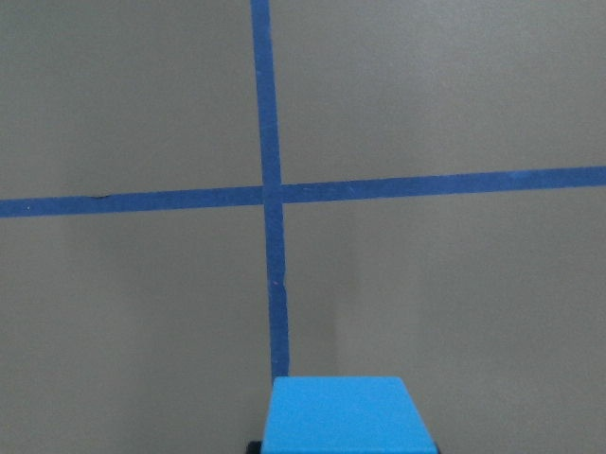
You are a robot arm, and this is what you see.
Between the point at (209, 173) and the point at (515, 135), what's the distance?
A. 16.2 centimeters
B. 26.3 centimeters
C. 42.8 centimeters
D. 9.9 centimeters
A
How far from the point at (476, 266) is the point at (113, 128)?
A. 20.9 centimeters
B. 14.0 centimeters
A
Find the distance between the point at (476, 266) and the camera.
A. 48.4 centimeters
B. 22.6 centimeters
B
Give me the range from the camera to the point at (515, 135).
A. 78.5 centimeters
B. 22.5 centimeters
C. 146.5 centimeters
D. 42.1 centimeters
B
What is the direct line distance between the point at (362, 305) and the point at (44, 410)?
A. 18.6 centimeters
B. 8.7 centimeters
A
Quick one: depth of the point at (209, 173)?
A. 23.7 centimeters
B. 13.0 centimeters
A
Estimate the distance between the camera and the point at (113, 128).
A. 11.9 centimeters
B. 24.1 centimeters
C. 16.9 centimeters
B
